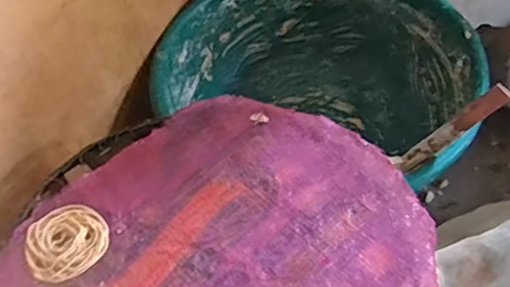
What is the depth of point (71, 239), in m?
0.533
